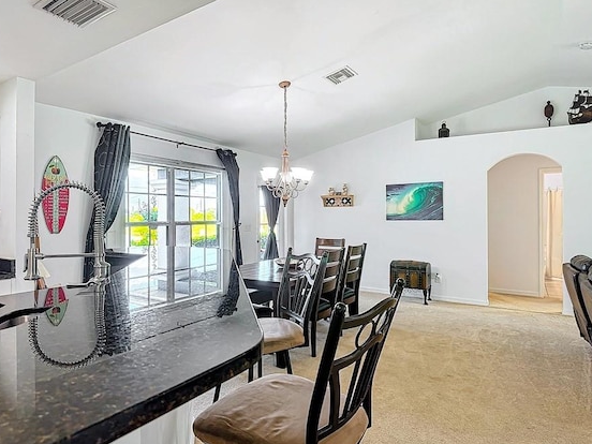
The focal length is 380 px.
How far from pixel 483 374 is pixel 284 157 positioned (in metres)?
2.78

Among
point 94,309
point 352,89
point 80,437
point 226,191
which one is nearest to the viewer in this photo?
point 80,437

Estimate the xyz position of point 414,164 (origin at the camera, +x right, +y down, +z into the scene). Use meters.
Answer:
(1.91, -0.93, 6.07)

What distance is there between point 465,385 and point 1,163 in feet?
12.9

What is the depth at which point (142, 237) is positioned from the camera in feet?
15.6

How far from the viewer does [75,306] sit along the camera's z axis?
49.4 inches

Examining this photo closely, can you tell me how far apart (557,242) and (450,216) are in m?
3.97

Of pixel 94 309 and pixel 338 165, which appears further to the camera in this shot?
pixel 338 165

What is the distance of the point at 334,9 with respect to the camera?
298 cm

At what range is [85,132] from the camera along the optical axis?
407cm

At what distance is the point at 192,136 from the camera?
5405 mm

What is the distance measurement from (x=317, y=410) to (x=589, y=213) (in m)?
5.45

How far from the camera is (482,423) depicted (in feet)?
7.70

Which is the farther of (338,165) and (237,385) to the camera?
(338,165)

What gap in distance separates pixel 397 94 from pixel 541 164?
305 centimetres

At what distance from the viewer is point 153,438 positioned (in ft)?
3.20

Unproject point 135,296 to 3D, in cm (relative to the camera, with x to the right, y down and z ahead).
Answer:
(-57, 26, 136)

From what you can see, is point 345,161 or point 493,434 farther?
point 345,161

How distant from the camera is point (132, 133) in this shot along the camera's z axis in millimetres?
4556

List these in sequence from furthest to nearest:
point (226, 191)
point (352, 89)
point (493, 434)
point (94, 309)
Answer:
1. point (226, 191)
2. point (352, 89)
3. point (493, 434)
4. point (94, 309)

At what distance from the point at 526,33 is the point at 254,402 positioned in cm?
437

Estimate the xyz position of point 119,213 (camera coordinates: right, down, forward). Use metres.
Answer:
(-2.02, -0.10, 4.37)

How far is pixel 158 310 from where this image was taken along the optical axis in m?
1.12
